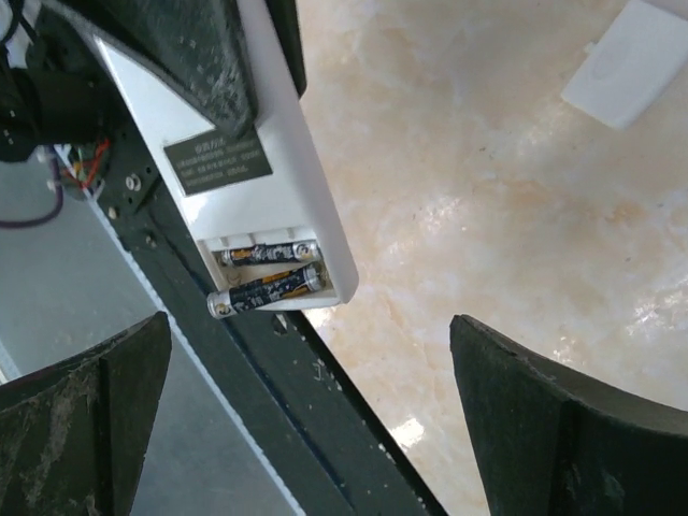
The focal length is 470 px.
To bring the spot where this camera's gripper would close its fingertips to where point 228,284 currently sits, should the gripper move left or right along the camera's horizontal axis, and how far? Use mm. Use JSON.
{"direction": "left", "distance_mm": 30}

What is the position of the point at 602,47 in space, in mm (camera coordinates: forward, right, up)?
(223, 121, 99)

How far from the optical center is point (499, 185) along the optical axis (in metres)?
0.264

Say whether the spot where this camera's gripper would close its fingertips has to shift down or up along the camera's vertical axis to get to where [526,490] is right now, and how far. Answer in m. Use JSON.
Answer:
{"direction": "down", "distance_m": 0.027}

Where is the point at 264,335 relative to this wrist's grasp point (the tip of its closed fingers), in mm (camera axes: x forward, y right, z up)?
(231, -54, -42)

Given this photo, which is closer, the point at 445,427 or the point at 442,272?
the point at 442,272

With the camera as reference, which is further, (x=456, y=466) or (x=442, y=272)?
(x=456, y=466)

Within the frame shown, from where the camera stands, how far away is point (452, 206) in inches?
11.03

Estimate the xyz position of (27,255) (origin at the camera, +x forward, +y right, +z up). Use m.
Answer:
(0.533, -0.378, 0.003)

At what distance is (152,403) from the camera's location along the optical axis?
129 mm

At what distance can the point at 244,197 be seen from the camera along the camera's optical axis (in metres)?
0.141

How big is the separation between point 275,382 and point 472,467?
164 mm

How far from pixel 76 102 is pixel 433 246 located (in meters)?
0.311

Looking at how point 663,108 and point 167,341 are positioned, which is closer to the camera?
point 167,341

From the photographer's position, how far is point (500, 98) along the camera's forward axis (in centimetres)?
25.3

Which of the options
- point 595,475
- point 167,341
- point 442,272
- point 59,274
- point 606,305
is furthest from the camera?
point 59,274

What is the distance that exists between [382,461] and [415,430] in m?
0.043

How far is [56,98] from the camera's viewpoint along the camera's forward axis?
356mm

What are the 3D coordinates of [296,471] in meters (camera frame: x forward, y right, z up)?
(0.393, -0.041, -0.182)

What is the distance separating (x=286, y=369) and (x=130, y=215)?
202 mm

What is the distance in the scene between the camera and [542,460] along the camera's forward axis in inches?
3.56

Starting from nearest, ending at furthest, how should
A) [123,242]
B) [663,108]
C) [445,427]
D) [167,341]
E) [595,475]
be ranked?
[595,475], [167,341], [663,108], [445,427], [123,242]

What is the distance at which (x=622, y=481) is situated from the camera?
67 millimetres

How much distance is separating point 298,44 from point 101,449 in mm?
116

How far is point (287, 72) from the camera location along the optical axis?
127 millimetres

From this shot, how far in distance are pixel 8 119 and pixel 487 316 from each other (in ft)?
1.149

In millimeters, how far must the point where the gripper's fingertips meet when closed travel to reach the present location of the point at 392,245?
165
